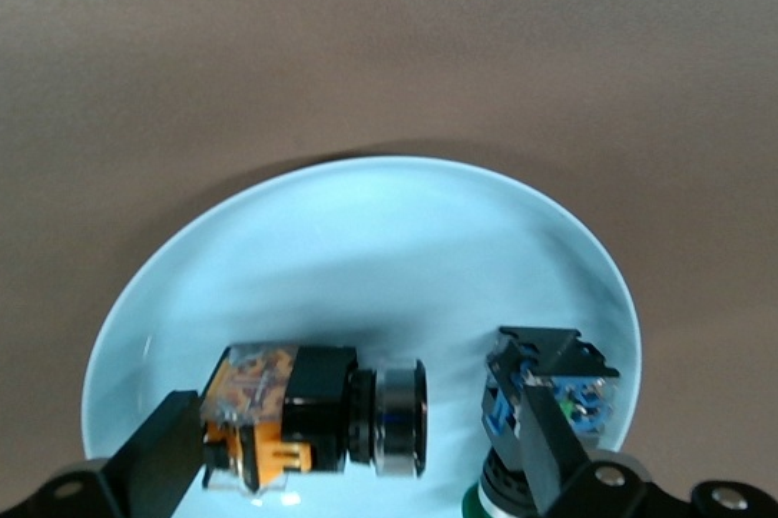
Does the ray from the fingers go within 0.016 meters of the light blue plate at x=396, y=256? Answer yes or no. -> No
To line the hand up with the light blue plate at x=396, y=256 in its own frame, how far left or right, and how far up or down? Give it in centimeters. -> Right 1.0 centimeters, up 3.9 centimeters
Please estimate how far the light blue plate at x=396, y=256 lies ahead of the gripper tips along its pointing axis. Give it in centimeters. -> 2.2 centimeters
